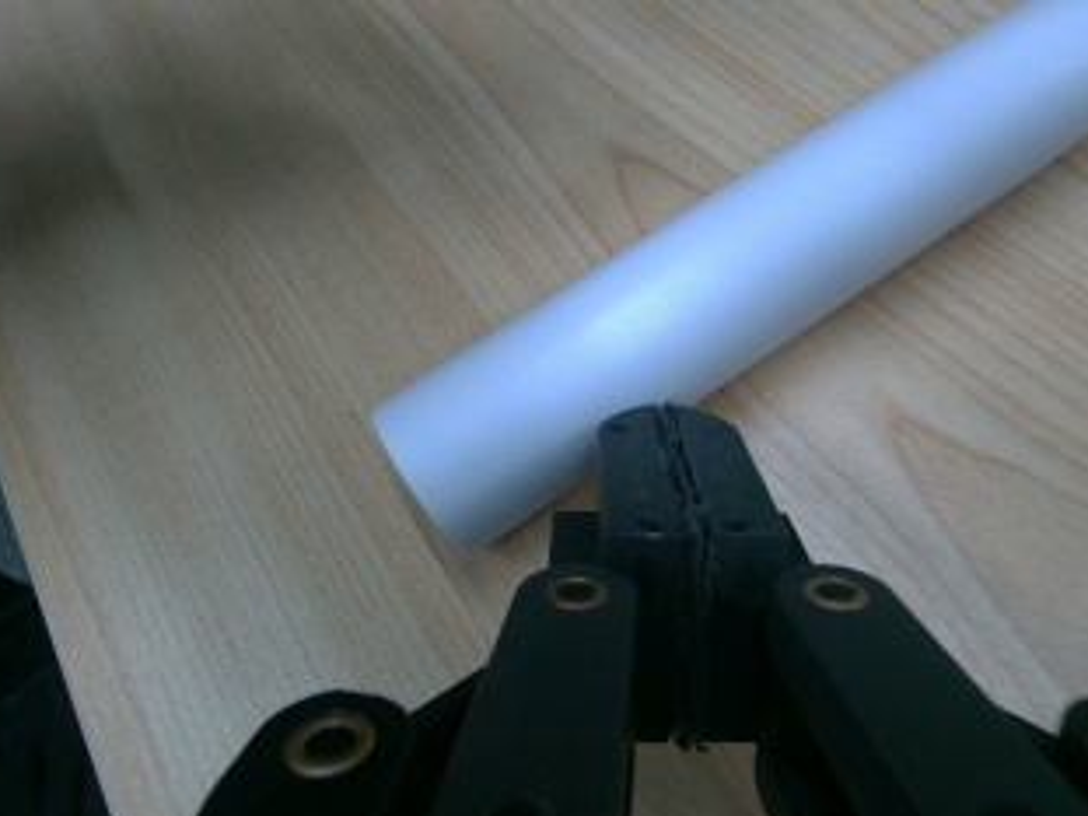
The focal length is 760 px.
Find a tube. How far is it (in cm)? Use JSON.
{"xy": [718, 288], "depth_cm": 11.1}
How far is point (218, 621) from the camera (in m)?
0.119
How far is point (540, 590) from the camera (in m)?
0.070
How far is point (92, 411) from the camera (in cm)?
13.9
